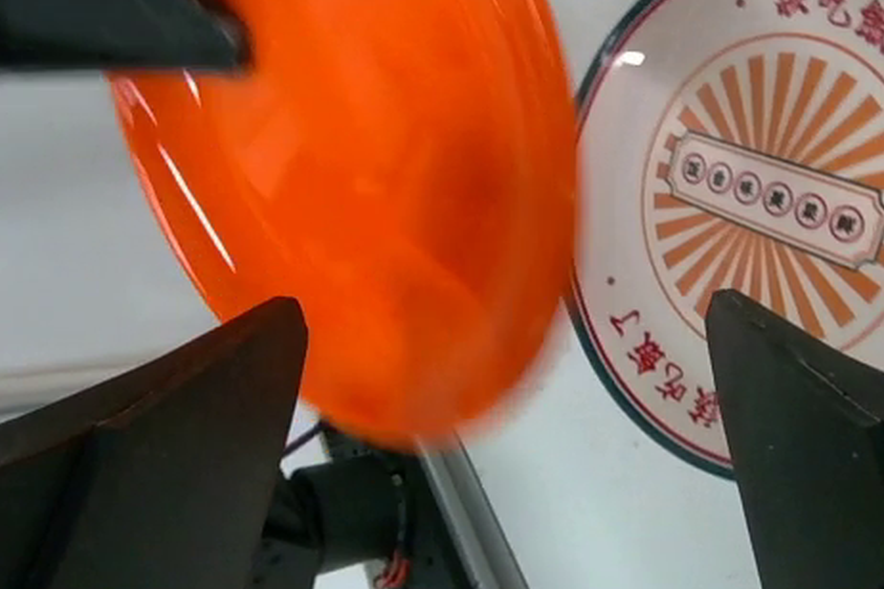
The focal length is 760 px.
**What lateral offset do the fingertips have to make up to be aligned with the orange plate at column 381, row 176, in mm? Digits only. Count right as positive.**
-28

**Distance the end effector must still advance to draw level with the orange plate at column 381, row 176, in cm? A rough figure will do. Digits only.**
3

